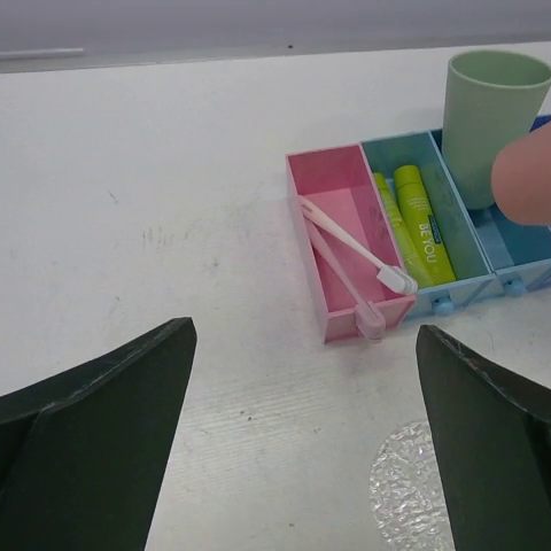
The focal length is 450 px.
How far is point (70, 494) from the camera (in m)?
0.078
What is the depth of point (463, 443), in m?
0.100
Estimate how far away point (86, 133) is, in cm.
49.4
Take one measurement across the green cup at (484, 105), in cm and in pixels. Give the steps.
Actual size ≈ 11.9 cm
Opposite edges: (453, 176), (509, 52)
Apparent size = sqrt((509 - 453)^2 + (176 - 52)^2) = 136 px
